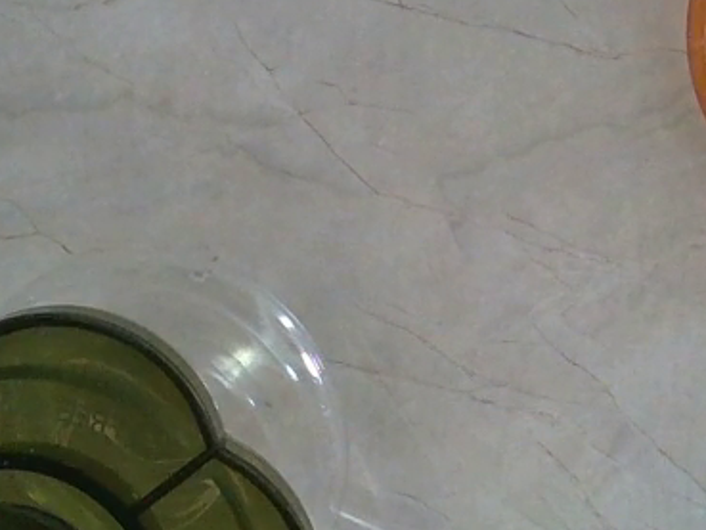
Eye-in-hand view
The point at (167, 77) sits 20.6 cm from the camera.
Seen from the camera, the point at (536, 226) lies at a depth of 21.3 cm.
Looking through the camera, the point at (578, 314) is about 21.5 cm away.
